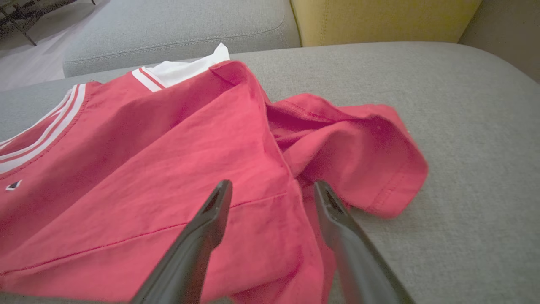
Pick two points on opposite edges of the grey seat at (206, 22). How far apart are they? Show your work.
Physical span ~ 51.2 cm
Edge pixels: (73, 40), (291, 12)
Span in the image = sqrt((291 - 73)**2 + (40 - 12)**2) = 220 px
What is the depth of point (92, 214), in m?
0.125
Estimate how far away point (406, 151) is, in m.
0.130
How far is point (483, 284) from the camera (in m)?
0.118
